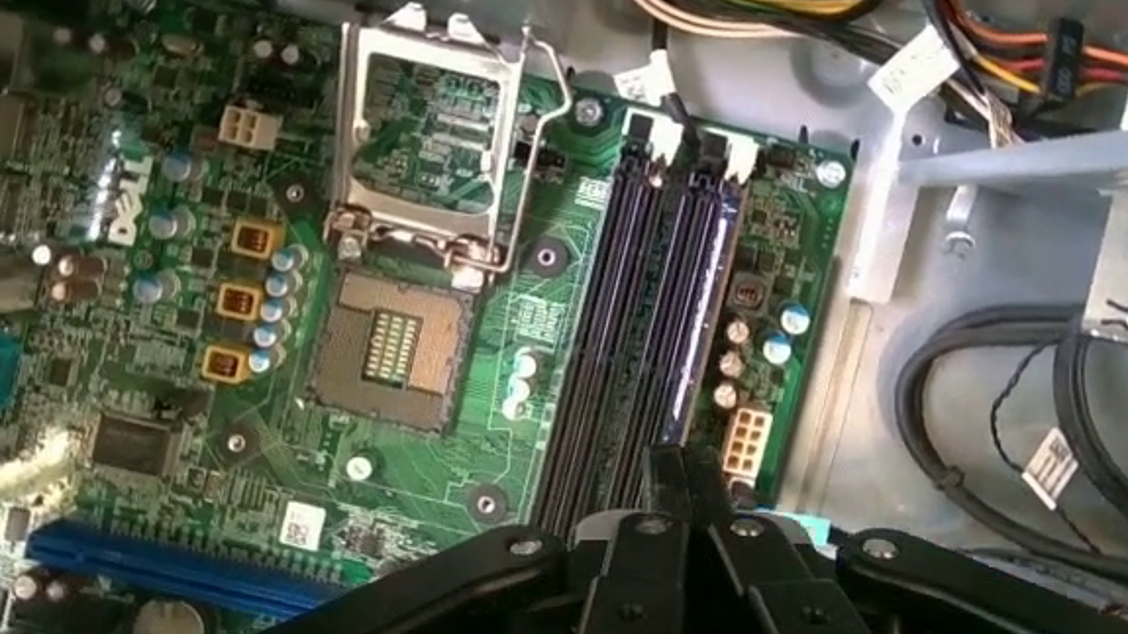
check: width of the CPU socket < 2 centimeters? True or false?
Answer:
False
Depth reading at the ram? A rough figure will do. Reply in plain English.
Answer:
The ram sits about 21 centimeters away.
Give me the depth of the green motherboard. A rough figure will do. Reply in plain English.
Answer:
Roughly 22 centimeters from the viewpoint.
From where this photo was taken, how far away is the CPU socket? A rough figure will do. Reply in plain English.
Answer:
About 22 centimeters from the camera.
